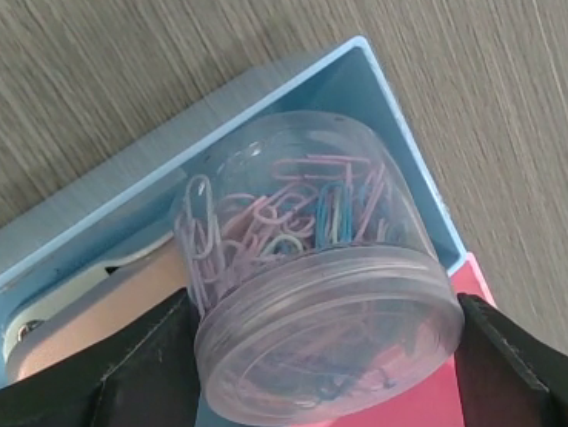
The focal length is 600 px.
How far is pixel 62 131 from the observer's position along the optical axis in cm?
19.1

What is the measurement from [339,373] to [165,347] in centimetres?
3.7

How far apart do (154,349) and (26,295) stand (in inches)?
3.83

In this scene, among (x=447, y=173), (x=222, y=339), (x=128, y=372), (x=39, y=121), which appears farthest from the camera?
(x=447, y=173)

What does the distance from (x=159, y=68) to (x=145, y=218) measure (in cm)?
4.9

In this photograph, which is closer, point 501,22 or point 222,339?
point 222,339

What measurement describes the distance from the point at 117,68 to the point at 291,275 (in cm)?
11.1

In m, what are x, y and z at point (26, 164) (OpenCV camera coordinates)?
(-0.076, -0.015, 0.188)

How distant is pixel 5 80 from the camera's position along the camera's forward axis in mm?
182

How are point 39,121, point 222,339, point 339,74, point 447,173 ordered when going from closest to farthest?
point 222,339 → point 339,74 → point 39,121 → point 447,173

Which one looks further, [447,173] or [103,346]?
[447,173]

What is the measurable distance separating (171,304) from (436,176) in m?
0.17

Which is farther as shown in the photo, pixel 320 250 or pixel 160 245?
pixel 160 245

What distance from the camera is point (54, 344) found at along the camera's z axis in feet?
0.51

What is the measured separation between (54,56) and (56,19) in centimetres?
1.1

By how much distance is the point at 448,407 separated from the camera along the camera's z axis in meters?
0.22

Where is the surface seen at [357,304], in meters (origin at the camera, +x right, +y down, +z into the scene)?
(0.014, 0.018, 0.115)

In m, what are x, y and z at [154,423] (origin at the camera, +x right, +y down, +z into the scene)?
(-0.023, 0.038, 0.110)

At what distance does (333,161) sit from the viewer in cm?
13.5

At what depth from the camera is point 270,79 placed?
6.50 inches

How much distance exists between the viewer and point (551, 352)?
98 millimetres

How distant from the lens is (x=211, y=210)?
0.14 m

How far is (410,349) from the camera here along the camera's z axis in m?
0.13
